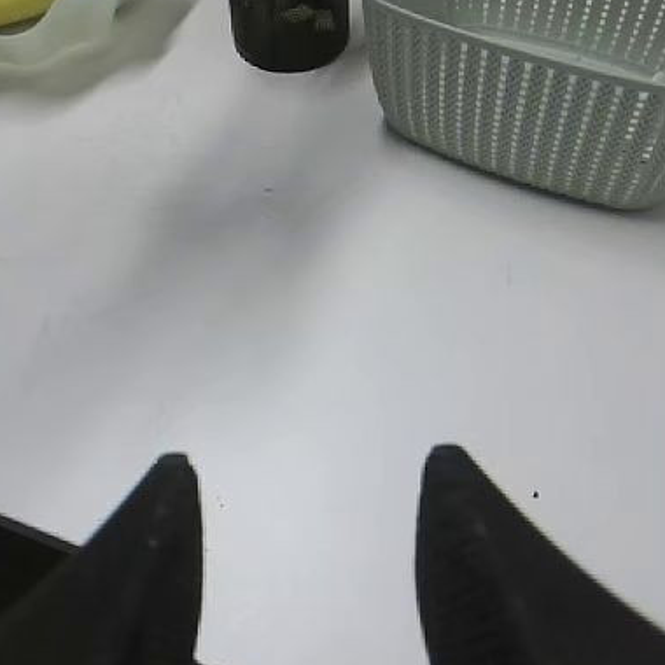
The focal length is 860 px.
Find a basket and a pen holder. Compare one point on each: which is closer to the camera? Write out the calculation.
Basket: pixel (562, 95), depth ≈ 40.2 cm
Pen holder: pixel (286, 6), depth ≈ 51.0 cm
Comparison: 40.2 < 51.0
Closer to the camera: basket
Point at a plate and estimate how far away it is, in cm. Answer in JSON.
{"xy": [4, 37], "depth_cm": 51.6}
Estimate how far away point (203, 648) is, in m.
0.33
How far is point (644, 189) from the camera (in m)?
0.43
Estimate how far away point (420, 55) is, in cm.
43.1
